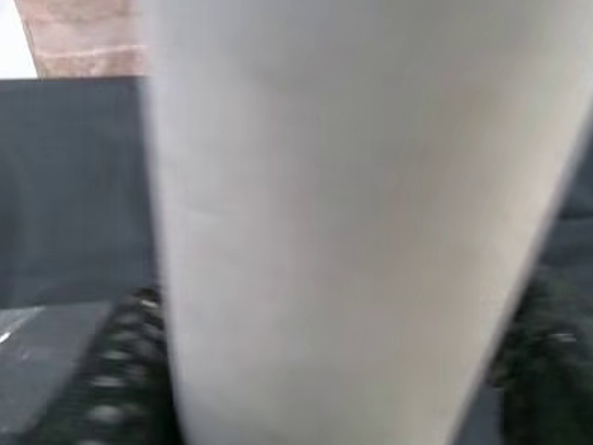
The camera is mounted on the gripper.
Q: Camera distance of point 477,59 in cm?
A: 4.8 centimetres.
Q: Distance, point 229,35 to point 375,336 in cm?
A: 2.9 centimetres.
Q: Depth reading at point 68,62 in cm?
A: 74.7 centimetres.
